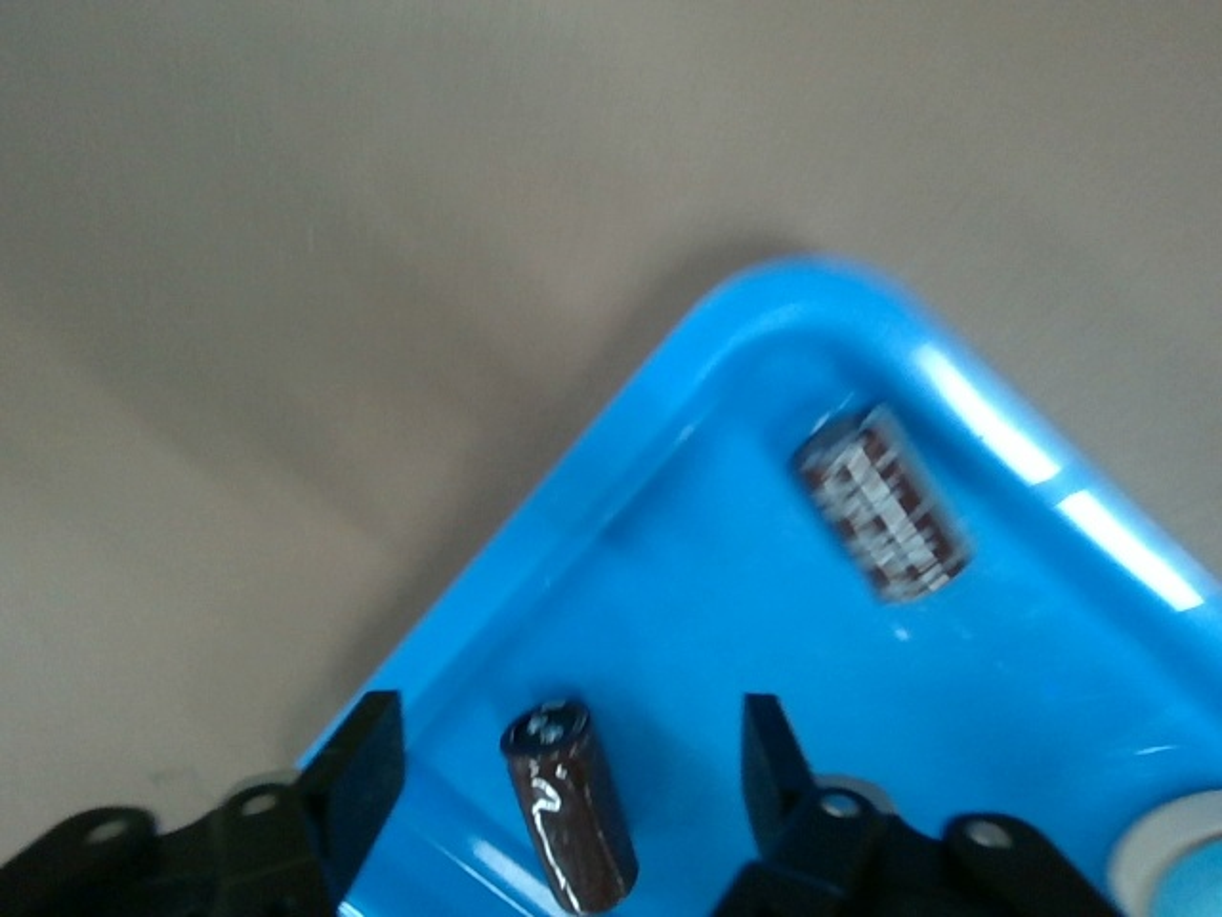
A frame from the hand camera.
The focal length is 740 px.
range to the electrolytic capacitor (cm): 22.8
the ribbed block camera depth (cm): 18.7
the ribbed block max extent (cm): 5.1
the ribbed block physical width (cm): 2.6
